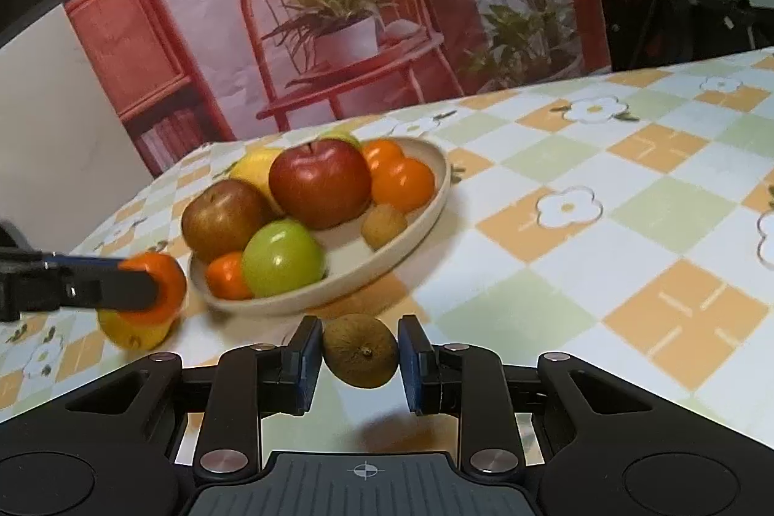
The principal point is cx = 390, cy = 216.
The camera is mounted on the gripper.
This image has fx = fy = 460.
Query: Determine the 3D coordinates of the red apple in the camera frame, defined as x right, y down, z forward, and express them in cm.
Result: -2.5, -2.4, 29.2
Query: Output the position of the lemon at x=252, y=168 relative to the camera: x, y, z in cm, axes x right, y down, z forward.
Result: -8.3, -3.9, 34.8
